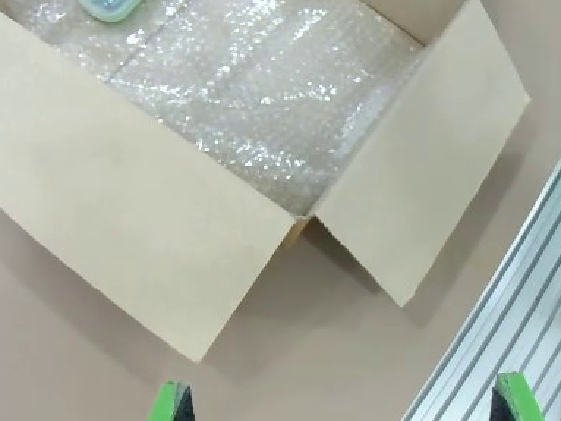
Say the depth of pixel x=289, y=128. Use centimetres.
45.7 cm
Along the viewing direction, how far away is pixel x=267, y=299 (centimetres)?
43.7 cm
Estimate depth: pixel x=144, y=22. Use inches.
18.7 in
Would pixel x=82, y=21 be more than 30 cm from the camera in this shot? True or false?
true
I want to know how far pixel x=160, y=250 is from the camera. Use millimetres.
370 mm
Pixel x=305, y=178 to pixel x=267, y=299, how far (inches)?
4.2 in
